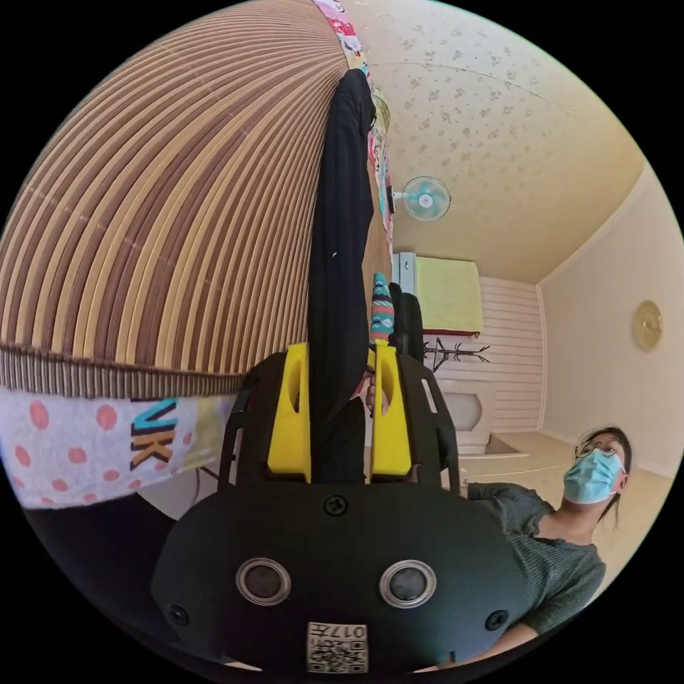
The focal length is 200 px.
Looking at this photo, what's the depth of the spot at (392, 205)? 150.6 cm.
What's the straight distance from the spot at (437, 231) over to the spot at (225, 365)? 274.7 cm.
How far does the spot at (236, 271) lie from the point of view of this shot? 14.3 cm.
Is the spot at (437, 231) farther from the camera than the spot at (172, 266), or is it the other way around? The spot at (437, 231).
Tell me the distance between the camera and the spot at (227, 345). 14.1 cm.
Let me check the distance from the spot at (227, 345) to the spot at (172, 266). 7.2 cm.
